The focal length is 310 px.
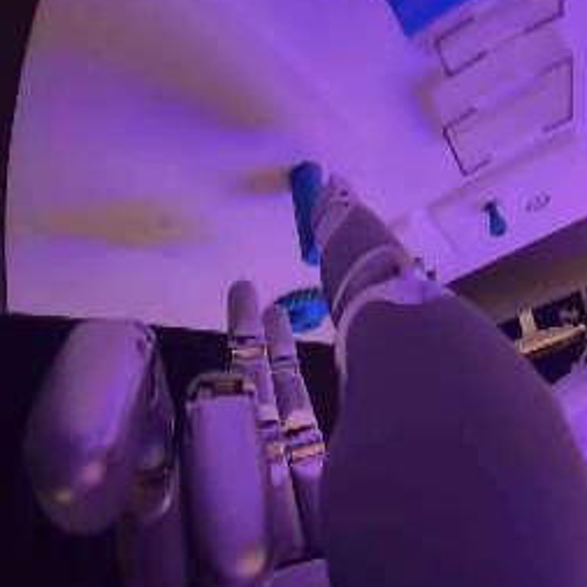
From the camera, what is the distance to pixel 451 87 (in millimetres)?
118

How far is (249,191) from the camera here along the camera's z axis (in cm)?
17.7

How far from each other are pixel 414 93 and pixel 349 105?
0.103 ft

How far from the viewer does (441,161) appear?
6.89 inches

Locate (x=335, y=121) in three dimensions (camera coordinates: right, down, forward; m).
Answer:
(0.018, -0.067, 0.147)

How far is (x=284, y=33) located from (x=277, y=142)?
0.048m

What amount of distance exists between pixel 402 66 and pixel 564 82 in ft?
0.250

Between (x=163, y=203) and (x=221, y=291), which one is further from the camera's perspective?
(x=221, y=291)

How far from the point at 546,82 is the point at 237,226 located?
0.178 metres

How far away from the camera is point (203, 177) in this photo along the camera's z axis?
0.529 ft

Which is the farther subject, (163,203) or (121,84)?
(163,203)

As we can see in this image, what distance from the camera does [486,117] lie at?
124 millimetres

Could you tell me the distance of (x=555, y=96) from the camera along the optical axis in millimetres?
107

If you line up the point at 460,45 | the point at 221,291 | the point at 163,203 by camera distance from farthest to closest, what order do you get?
1. the point at 221,291
2. the point at 163,203
3. the point at 460,45

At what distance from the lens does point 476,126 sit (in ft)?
0.422

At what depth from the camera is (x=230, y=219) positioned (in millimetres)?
193

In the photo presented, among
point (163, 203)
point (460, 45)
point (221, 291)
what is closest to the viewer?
point (460, 45)

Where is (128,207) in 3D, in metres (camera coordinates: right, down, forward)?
(-0.089, -0.039, 0.162)

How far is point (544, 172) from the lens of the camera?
0.175 meters

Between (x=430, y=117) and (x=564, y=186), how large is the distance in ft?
0.513

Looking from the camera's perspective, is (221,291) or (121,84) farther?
(221,291)

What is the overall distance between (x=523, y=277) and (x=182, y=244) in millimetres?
446

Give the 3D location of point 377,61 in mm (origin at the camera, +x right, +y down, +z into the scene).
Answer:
(31, -81, 122)
